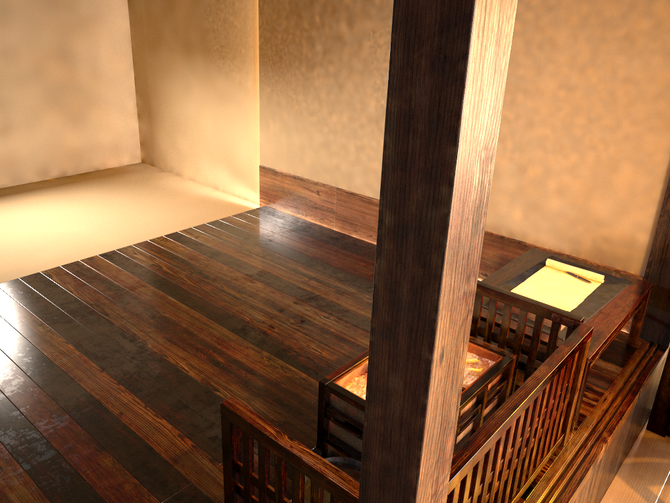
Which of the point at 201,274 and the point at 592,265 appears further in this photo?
the point at 201,274

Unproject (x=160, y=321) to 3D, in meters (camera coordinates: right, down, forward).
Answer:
(-0.87, 0.43, 2.90)

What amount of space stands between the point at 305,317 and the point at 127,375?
35.8 inches

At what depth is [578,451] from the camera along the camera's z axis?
85.3 inches

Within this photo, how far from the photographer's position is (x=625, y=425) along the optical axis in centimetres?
244

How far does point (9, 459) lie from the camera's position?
6.57 ft

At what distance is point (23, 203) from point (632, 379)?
14.1 ft

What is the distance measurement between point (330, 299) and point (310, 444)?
1132 millimetres

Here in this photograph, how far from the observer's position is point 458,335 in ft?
2.76

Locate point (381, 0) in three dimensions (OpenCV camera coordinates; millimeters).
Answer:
(274, -1388, 3448)

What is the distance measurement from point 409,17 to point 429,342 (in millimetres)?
421

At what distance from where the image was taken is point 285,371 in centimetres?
254

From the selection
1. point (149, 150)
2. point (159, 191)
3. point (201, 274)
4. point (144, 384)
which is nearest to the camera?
point (144, 384)

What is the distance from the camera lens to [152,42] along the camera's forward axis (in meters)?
5.12

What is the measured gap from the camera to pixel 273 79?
166 inches

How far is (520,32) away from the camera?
116 inches

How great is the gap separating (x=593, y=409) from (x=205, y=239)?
8.40ft

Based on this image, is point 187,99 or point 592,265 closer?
point 592,265

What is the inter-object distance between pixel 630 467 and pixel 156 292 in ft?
8.27

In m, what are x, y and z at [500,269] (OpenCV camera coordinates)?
(0.81, 0.17, 2.82)

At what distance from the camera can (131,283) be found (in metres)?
3.26

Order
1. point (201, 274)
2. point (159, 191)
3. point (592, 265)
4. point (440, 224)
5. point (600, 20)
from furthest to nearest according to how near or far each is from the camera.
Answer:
point (159, 191) → point (201, 274) → point (592, 265) → point (600, 20) → point (440, 224)
